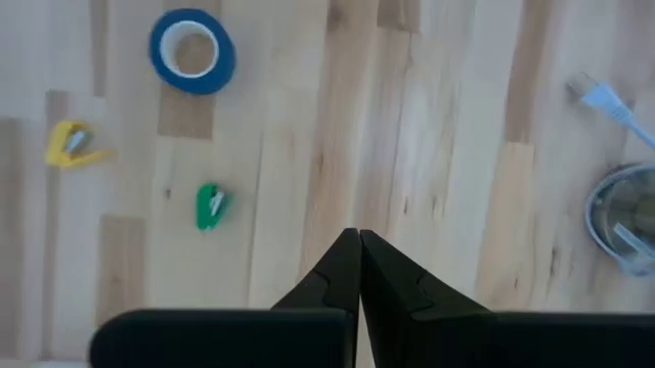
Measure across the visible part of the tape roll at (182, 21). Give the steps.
Physical size ≈ 6.3 cm
Edges: (149, 52), (234, 52)
Size in pixels = 234 − 149 = 85 px
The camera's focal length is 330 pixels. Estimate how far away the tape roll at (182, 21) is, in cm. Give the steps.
Distance from the camera = focal length × physical size / size in pixels = 330 × 6.3 / 85 = 24.5 cm
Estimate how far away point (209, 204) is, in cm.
28.0
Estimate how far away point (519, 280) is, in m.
0.33
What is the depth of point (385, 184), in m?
0.31
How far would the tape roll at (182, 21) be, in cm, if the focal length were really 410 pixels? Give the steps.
Distance from the camera = focal length × physical size / size in pixels = 410 × 6.3 / 85 = 30.4 cm
